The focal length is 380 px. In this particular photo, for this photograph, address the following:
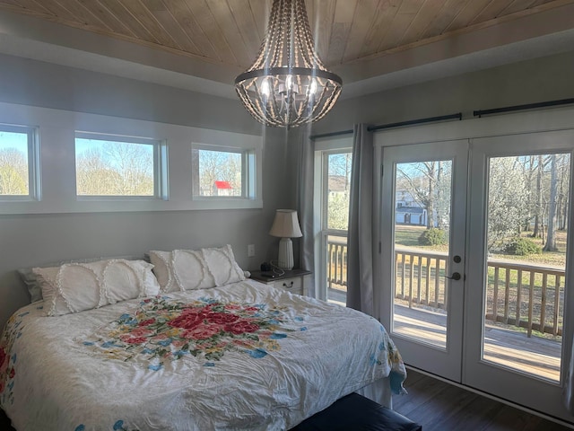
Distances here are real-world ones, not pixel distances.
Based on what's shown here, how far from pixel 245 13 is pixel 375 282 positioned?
8.04 feet

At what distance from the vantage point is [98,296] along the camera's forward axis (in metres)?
2.48

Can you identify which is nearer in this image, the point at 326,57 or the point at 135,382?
the point at 135,382

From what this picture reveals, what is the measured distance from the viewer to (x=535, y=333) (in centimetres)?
269

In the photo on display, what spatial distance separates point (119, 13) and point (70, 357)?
78.7 inches

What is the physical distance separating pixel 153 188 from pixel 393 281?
2292 mm

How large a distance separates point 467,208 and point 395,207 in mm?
609

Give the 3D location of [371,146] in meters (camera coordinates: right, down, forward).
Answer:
(0.77, -0.63, 3.48)

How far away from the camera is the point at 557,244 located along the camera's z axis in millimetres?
2557

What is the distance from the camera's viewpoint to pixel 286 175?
13.9 ft

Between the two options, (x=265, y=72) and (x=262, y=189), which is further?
(x=262, y=189)

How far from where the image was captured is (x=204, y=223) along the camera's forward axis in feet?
11.8

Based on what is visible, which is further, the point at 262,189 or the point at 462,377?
the point at 262,189

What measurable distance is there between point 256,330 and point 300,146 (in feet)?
7.91

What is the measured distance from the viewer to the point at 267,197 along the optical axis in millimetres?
4078

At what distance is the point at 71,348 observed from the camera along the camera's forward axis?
5.97 ft

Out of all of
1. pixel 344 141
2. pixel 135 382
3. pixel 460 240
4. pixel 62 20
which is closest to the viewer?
pixel 135 382

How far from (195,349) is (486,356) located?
226 cm

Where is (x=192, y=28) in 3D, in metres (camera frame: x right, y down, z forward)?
(-0.64, -1.27, 2.58)

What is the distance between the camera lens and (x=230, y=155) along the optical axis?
3.89 metres

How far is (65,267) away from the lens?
8.25 ft

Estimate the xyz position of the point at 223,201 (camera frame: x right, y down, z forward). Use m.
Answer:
(-0.62, -0.14, 3.71)

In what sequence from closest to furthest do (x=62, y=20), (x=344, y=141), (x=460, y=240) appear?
1. (x=62, y=20)
2. (x=460, y=240)
3. (x=344, y=141)
